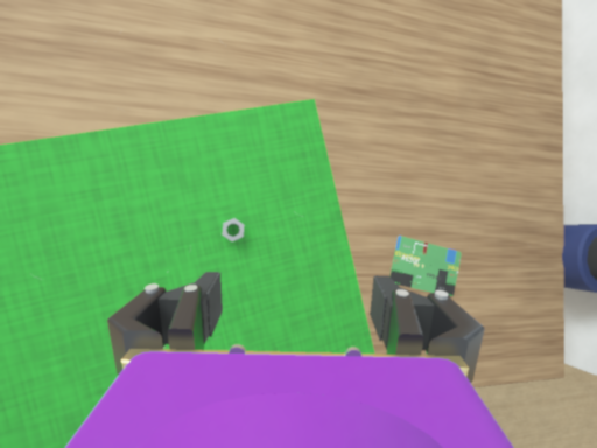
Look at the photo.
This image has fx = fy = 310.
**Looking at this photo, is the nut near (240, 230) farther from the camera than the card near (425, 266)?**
No.

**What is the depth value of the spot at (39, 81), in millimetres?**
266mm.

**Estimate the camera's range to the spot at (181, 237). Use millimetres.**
The spot at (181, 237) sits about 290mm away.

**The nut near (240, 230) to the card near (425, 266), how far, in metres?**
Looks like 0.212m.

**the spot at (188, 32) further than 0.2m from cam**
Yes.

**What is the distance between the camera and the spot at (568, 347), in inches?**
Depth: 18.6in.

